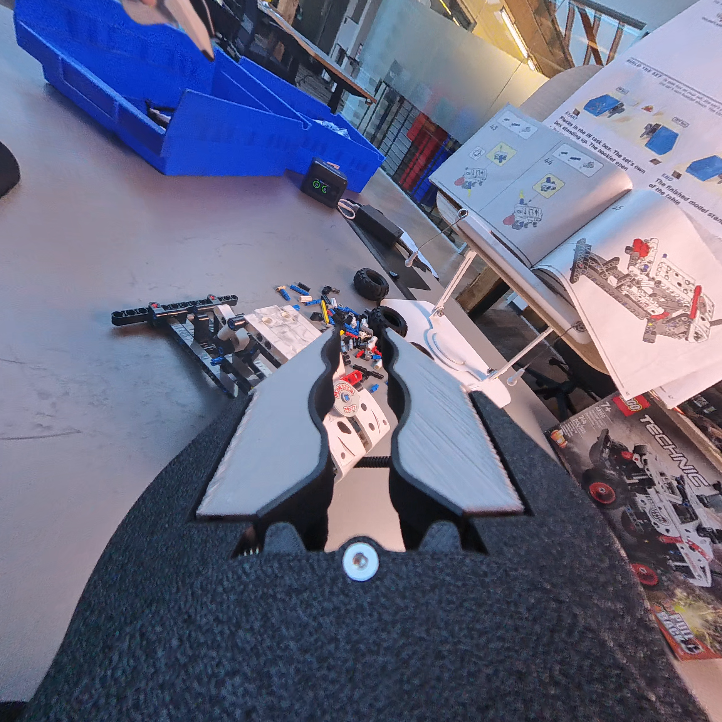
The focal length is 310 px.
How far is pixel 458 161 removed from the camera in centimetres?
42.0

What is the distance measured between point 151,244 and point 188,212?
0.090m

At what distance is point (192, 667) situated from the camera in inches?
1.62

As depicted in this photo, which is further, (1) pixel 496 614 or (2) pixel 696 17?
(2) pixel 696 17

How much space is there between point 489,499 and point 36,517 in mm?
205

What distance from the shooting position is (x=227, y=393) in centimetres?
23.5

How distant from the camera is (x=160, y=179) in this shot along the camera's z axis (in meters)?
0.385

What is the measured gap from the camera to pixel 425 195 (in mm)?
4724

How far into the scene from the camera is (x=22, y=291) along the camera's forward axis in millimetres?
214

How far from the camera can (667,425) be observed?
0.363m

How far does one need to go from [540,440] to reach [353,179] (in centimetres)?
70.2

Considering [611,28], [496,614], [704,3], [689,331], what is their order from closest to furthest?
[496,614] < [689,331] < [704,3] < [611,28]

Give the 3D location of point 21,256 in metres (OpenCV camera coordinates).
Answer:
(-0.247, -0.077, 0.229)

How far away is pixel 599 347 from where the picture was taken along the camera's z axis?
0.294m

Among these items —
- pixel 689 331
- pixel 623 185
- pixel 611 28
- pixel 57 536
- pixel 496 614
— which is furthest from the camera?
pixel 611 28

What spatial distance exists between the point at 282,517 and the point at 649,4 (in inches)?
189.46

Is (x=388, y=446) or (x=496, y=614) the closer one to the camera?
(x=496, y=614)

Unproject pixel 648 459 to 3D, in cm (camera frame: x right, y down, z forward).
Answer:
(34.6, 11.6, 36.7)

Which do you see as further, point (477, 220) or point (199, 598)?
point (477, 220)

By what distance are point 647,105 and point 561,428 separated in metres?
0.399

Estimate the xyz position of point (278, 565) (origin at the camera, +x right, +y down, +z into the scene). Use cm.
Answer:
(-1.3, 3.3, 5.1)

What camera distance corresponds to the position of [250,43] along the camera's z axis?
2643mm

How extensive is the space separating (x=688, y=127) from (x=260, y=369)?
0.481 metres
